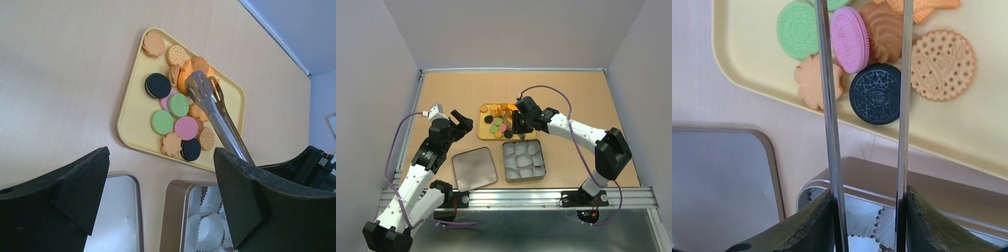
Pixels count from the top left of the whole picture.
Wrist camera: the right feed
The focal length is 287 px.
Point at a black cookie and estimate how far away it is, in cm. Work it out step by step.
Position in the image: (876, 93)
Opposite edges: (873, 124), (875, 63)
Apparent span = √((875 − 873)² + (124 − 63)²) = 61 px
True span ≈ 4.5 cm
Distance = focal length × true span / apparent span = 287 × 4.5 / 61 = 21.2 cm
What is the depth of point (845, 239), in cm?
13.0
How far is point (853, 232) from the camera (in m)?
0.241
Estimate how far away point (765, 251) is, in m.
0.067
